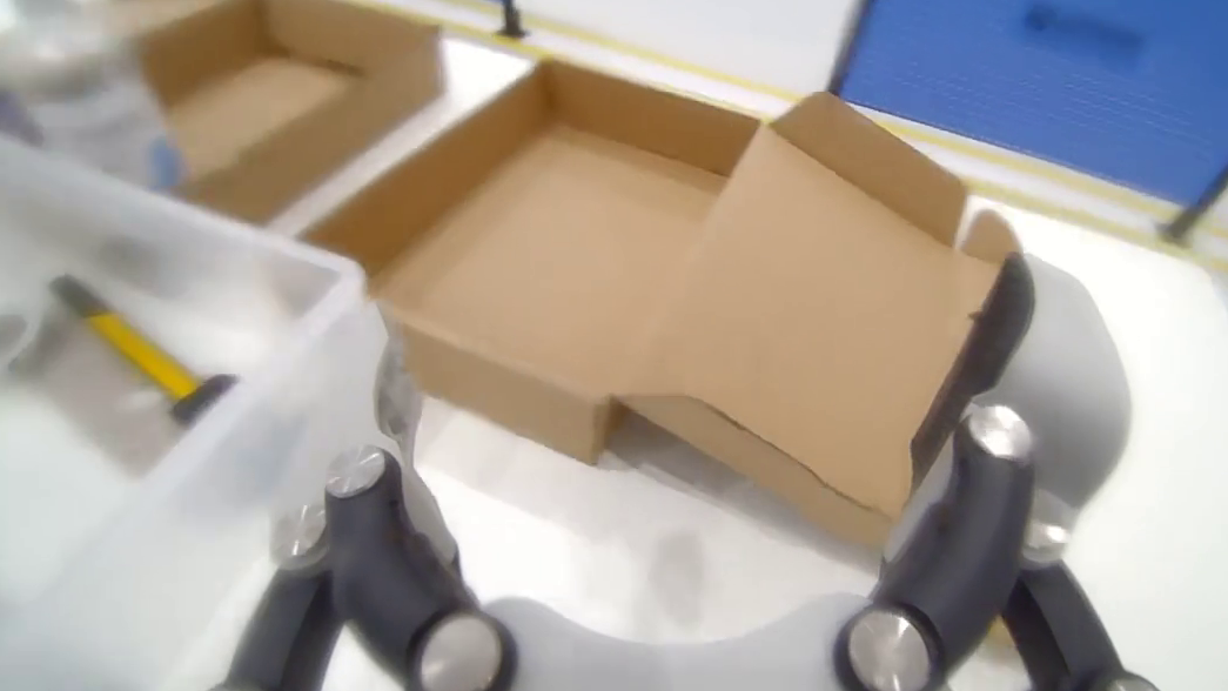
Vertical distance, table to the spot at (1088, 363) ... 25.1 cm
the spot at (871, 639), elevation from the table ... 24.7 cm
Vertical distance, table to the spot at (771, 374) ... 4.5 cm
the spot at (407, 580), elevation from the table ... 23.1 cm
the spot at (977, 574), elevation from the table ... 24.3 cm
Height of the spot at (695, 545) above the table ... 0.0 cm
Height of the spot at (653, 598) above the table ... 0.0 cm
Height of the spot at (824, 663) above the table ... 24.3 cm
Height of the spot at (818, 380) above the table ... 3.6 cm
